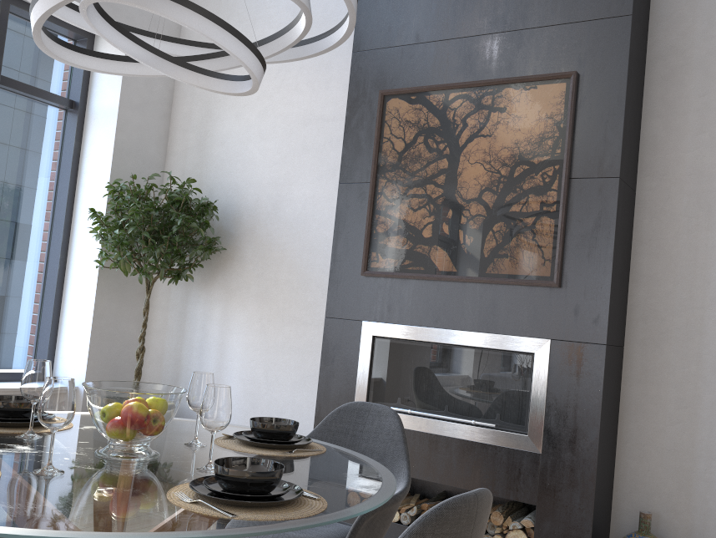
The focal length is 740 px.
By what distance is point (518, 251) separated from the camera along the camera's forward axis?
11.2ft

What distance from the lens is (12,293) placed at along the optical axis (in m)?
4.87

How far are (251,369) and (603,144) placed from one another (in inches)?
99.3

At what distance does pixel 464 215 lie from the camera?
3598 mm

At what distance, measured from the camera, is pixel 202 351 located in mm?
4895

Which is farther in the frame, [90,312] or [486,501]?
[90,312]

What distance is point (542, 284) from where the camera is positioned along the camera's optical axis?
3.33 meters

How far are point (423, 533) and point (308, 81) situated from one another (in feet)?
12.4

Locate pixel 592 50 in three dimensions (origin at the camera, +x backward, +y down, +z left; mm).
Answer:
(-3361, -993, -1069)

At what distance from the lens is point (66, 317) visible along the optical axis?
4988mm

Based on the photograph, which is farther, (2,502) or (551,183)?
(551,183)

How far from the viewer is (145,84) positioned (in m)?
5.12

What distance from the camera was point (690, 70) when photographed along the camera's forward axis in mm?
3425

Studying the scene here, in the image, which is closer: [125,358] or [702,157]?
[702,157]

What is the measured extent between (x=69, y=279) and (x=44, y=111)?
114cm

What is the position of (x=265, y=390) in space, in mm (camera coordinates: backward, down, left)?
(-4568, 749, 568)

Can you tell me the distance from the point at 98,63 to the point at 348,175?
6.16 ft

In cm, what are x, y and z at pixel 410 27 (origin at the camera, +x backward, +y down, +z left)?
(-391, -127, -28)

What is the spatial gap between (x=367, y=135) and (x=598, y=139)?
4.07 ft

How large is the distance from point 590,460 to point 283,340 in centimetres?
204

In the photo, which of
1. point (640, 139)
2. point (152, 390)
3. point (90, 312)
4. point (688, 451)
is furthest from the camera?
point (90, 312)

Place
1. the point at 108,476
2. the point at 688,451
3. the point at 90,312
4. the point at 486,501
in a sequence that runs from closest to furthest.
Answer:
the point at 486,501 < the point at 108,476 < the point at 688,451 < the point at 90,312

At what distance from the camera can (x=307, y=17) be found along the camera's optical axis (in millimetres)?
2103
